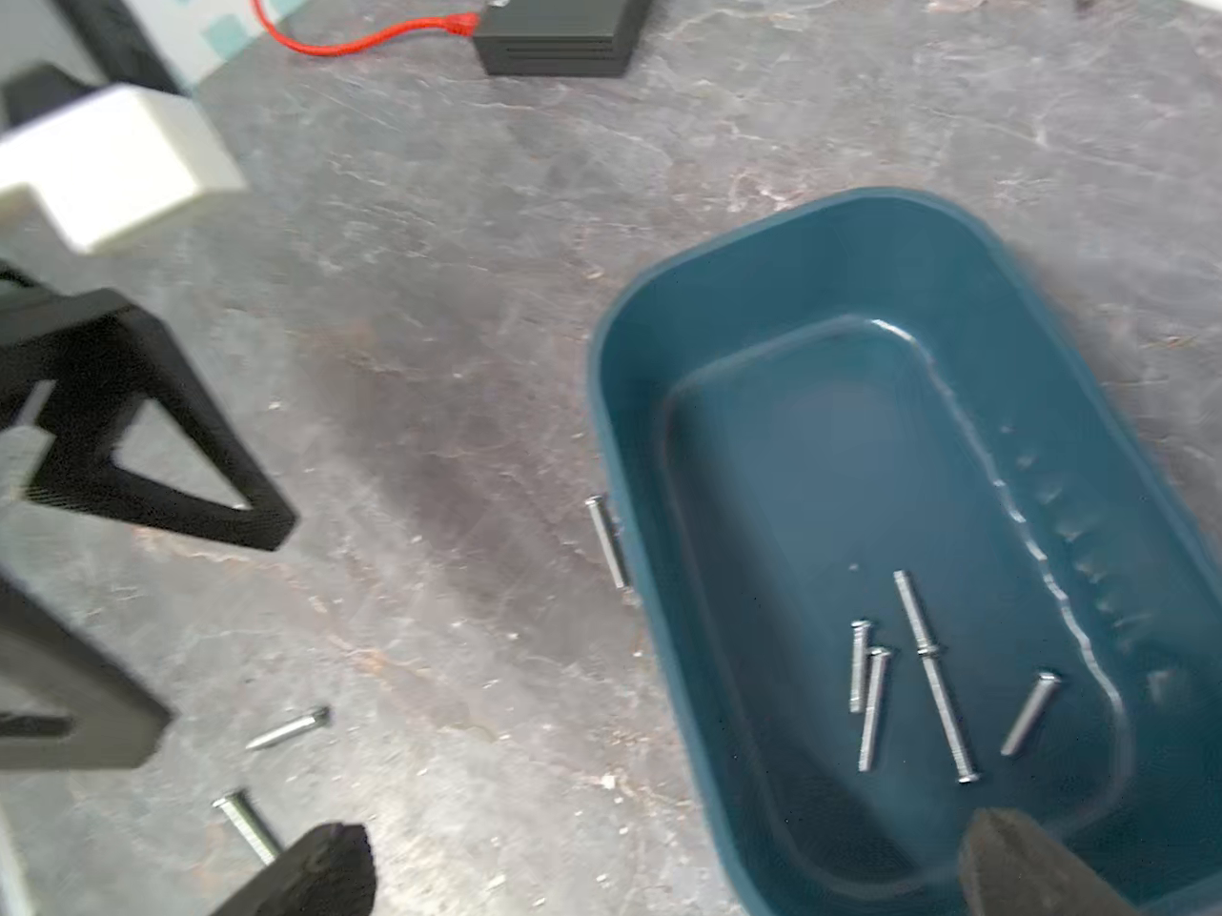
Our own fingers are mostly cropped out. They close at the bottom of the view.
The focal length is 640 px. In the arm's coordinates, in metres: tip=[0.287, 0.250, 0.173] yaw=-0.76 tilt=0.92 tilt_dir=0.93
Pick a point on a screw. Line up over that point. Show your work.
Screw: pixel (315, 717)
Where the gripper would land: (722, 853)
Error right in the picture ≈ -0.185 m
Error up in the picture ≈ 0.048 m
Picture right, in the arm's axes = (cos(yaw), sin(yaw)) = (cos(-0.76), sin(-0.76)) = (0.725, -0.689)
Picture up, in the arm's axes = (-sin(yaw), cos(yaw)) = (0.689, 0.725)
Move = error right × picture right + error up × picture up = -0.185 × (0.725, -0.689) + 0.048 × (0.689, 0.725) = (-0.101, 0.162) m
Target = tip + move = (0.287, 0.250) + (-0.101, 0.162) = (0.186, 0.412) m
Length of the move = √((-0.101)² + 0.162²) = 0.191 m
Already lined up (within 0.02 m)? 0.191 ≥ 0.02, so no
